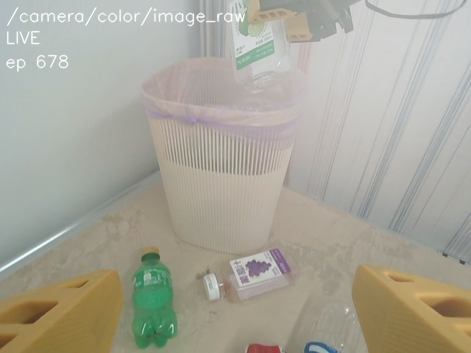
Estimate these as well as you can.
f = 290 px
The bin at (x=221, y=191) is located thirty-five centimetres from the end effector's fingertips.
